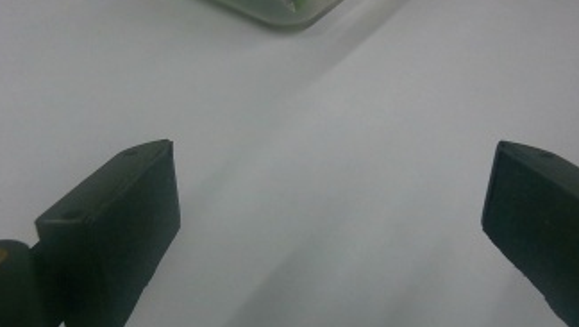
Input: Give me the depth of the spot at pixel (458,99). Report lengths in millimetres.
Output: 183mm
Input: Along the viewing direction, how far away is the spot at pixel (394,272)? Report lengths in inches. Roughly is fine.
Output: 5in
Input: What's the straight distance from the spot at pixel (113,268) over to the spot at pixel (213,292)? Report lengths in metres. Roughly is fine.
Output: 0.06m
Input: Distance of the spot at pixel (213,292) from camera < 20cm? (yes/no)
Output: yes
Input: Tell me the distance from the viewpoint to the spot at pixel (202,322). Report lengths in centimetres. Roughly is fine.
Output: 12cm
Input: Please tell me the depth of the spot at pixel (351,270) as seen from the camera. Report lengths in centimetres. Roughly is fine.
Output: 13cm
